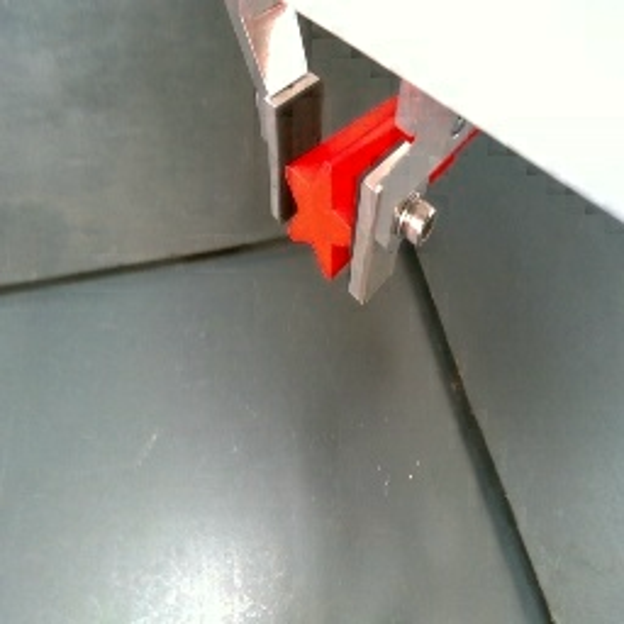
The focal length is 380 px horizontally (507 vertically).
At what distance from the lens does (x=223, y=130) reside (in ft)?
0.783

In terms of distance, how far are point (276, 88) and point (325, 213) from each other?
3.6 cm

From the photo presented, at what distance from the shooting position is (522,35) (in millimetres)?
63

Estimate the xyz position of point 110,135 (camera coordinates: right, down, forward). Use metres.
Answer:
(-0.117, -0.081, 0.228)

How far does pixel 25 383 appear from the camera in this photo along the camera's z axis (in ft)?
0.710

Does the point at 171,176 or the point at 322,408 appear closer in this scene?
the point at 322,408

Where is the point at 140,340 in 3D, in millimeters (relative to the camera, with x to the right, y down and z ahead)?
(-100, 12, 231)

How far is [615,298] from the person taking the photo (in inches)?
6.95

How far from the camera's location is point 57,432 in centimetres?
20.5

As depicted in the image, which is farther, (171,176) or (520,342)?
(171,176)

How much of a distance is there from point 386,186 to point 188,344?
160 millimetres

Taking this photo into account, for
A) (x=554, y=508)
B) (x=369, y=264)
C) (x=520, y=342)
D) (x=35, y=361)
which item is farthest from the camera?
(x=35, y=361)

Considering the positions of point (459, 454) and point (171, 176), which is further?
point (171, 176)

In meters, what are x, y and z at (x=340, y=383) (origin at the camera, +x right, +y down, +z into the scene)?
(0.021, 0.030, 0.224)

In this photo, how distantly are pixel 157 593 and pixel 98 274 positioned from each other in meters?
0.154

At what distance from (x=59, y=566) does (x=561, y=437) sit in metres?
0.242

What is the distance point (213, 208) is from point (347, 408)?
12.7 cm

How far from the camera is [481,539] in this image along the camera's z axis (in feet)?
0.626

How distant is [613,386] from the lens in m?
0.170

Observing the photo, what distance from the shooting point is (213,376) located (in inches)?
8.77

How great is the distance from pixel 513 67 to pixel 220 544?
0.604ft

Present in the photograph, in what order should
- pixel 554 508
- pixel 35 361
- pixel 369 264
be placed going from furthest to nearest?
pixel 35 361
pixel 554 508
pixel 369 264

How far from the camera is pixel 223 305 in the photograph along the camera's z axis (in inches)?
9.59
